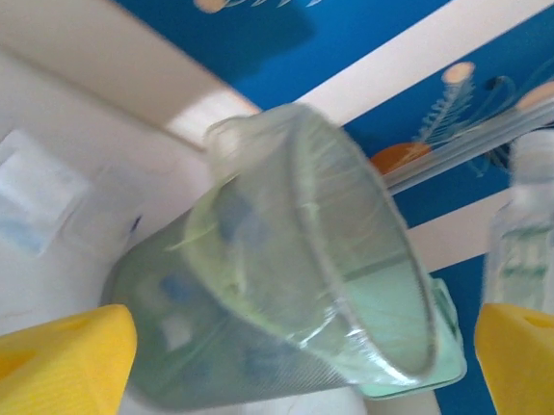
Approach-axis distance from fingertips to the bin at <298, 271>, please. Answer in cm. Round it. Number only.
14
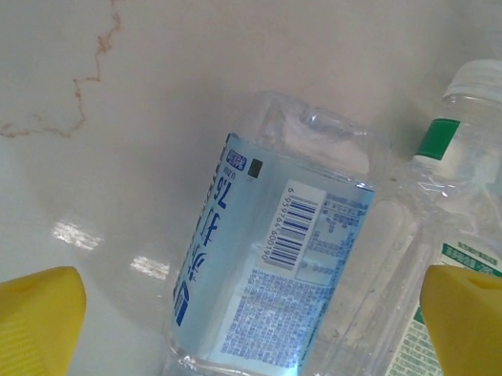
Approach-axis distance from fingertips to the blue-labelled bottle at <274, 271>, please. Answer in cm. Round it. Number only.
3
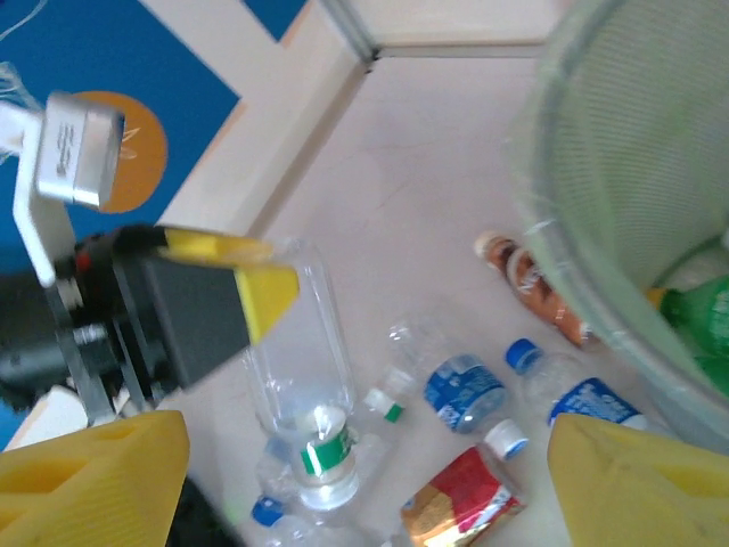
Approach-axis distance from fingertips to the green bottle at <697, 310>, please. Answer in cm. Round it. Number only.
22
